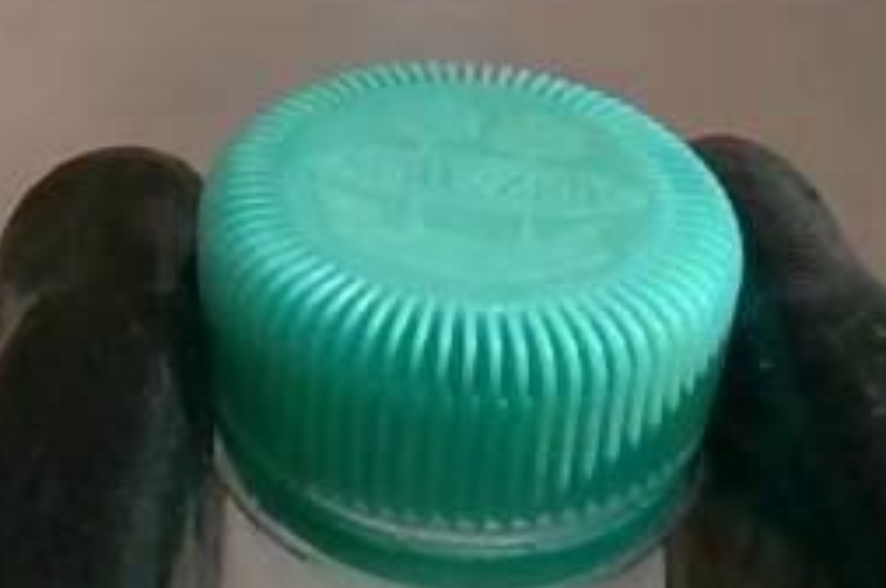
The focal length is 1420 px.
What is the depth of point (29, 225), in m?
0.085
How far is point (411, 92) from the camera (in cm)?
9.0
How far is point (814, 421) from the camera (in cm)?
6.7
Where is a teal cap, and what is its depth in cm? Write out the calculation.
Location: (471, 257)
Edge pixels: (211, 329), (730, 329)
Apparent size = 730 - 211 = 519 px
Real size: about 2.7 cm
Depth = focal length * real size / apparent size = 1420 * 2.7 / 519 = 7.4 cm
